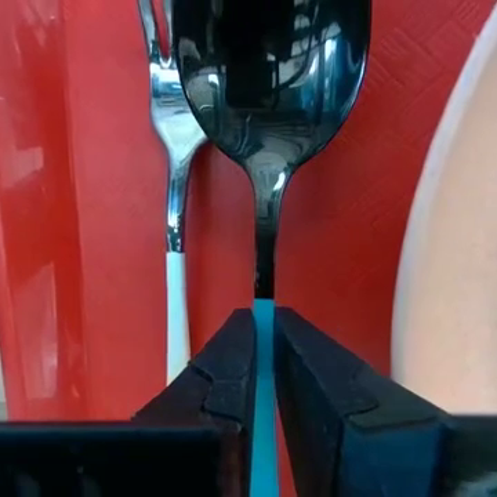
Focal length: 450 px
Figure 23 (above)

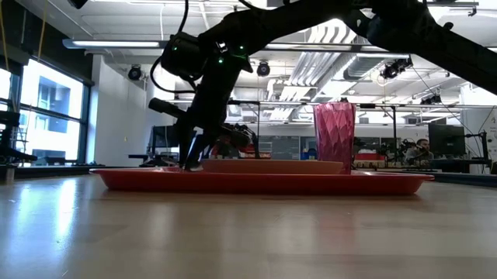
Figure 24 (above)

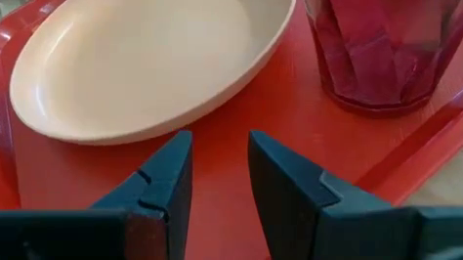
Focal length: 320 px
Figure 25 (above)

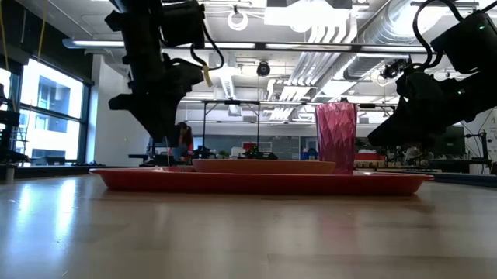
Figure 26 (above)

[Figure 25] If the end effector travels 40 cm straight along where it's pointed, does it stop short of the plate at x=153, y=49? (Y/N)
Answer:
N
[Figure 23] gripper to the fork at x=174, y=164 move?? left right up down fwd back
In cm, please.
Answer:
Left by 2.5 cm, up by 3.3 cm and forward by 3.4 cm
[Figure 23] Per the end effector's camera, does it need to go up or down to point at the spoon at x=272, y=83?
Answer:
Up
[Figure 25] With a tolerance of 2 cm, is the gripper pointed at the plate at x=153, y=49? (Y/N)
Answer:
N
